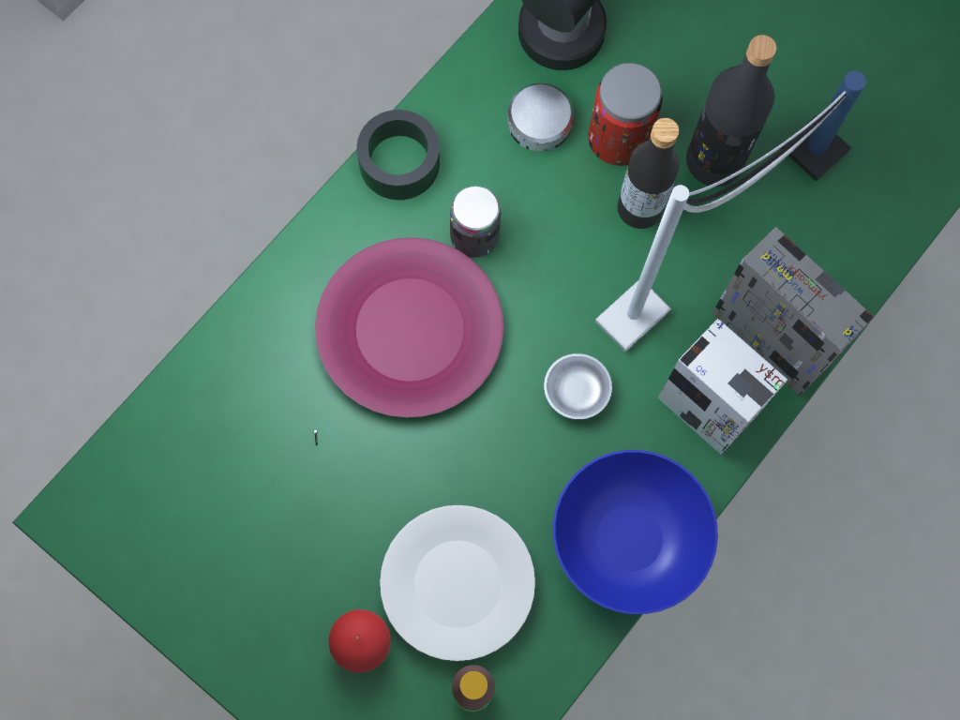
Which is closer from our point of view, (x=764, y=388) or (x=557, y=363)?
(x=764, y=388)

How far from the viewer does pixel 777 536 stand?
8.726ft

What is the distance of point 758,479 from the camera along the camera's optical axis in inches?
105.88

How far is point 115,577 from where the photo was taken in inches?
66.08

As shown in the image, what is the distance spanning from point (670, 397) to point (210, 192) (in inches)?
55.98

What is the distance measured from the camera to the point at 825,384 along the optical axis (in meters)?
2.743

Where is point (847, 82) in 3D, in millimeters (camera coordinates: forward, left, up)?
(1656, -434, 328)

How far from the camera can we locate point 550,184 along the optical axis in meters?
1.827

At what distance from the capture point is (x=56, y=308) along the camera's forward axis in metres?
2.763

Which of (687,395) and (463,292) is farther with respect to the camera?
(463,292)

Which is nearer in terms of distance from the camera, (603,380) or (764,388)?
(764,388)

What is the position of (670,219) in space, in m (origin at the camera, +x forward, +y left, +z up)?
(1.438, -0.195, 0.144)

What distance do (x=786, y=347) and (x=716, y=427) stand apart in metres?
0.127

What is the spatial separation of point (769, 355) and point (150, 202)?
60.17 inches

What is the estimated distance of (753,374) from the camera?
1580mm

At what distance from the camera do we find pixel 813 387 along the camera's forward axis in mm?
1756

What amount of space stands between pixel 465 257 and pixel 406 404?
20.4 centimetres
